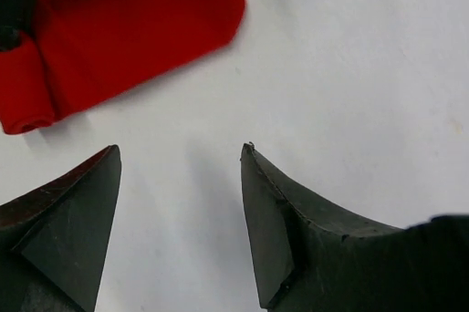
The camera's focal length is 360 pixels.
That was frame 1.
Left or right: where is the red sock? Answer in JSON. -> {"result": "left"}
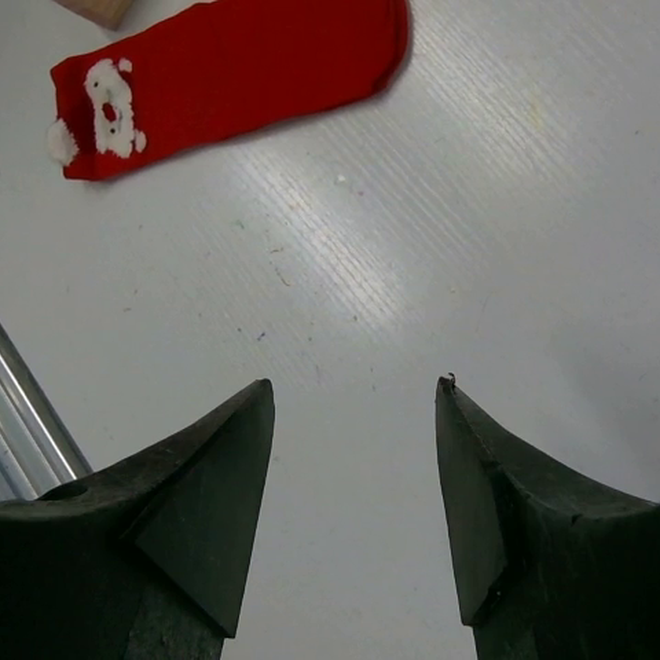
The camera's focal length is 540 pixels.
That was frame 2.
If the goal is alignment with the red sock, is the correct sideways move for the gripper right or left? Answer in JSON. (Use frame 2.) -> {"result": "left"}
